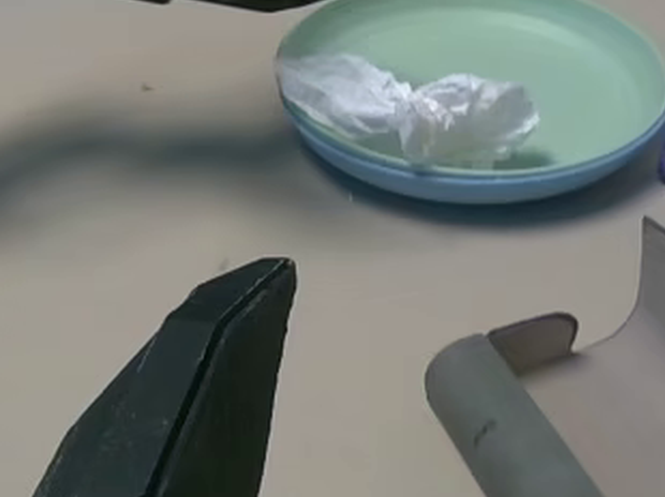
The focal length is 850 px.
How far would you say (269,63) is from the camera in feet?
1.533

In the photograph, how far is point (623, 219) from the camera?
0.342 metres

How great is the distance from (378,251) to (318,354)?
59mm

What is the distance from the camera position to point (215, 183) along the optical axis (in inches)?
14.97

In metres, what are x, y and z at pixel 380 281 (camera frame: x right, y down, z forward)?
(0.019, 0.012, 0.323)

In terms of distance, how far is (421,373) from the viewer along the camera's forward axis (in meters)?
0.285

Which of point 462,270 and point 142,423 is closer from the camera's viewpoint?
point 142,423

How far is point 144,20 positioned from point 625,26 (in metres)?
0.283

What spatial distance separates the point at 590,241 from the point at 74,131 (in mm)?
250

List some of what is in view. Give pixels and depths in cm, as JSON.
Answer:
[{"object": "pale blue plate", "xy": [460, 183], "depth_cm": 33.0}]

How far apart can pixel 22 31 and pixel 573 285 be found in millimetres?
368

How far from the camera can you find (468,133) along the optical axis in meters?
0.333

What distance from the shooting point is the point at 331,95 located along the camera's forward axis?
350mm

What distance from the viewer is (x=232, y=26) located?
1.666ft

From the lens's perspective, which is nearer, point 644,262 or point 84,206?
point 644,262

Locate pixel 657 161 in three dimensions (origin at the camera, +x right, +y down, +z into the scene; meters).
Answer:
(0.149, -0.040, 0.371)

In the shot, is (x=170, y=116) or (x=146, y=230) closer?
(x=146, y=230)

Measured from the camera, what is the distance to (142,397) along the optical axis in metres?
0.091
